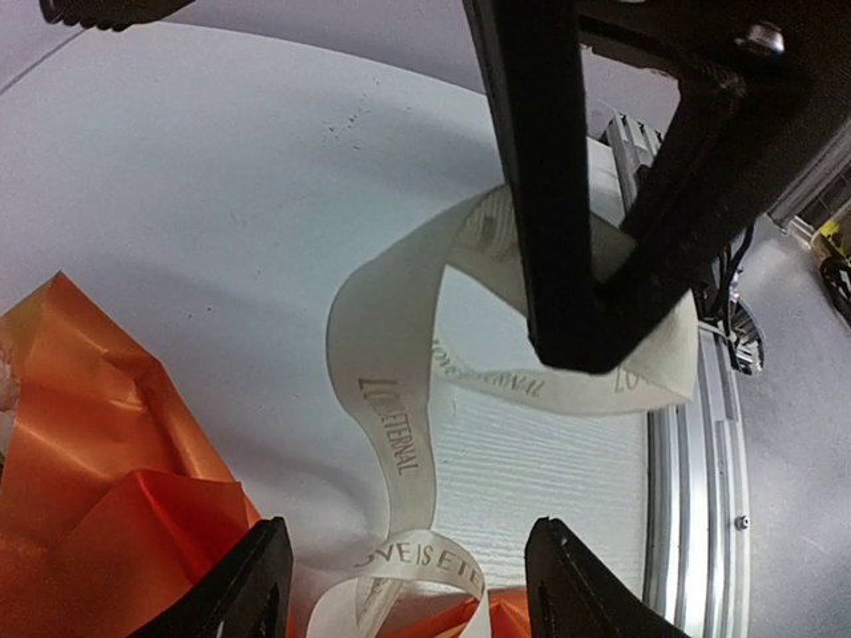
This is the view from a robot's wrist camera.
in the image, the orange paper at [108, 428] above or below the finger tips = above
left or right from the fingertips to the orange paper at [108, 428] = left
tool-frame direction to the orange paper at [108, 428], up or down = down
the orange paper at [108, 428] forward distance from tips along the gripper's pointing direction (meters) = 0.053
